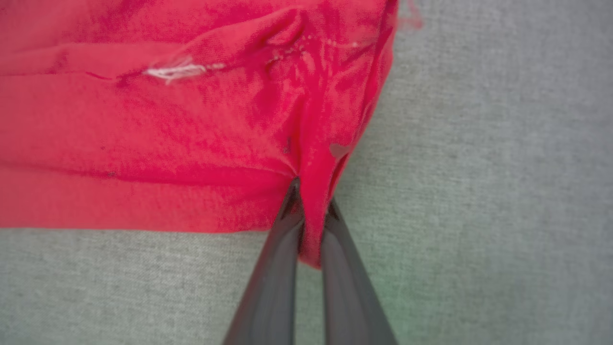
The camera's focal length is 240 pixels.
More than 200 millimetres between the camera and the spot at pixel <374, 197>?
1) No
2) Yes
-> 1)
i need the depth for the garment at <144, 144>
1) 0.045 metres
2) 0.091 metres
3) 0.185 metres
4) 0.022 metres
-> 2)
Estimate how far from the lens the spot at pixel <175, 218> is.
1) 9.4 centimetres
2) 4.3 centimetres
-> 1)
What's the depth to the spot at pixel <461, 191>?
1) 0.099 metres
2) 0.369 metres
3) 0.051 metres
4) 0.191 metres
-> 1)
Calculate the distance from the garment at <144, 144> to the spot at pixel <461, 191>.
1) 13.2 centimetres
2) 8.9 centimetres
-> 1)
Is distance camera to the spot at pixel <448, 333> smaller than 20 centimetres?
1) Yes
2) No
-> 1)
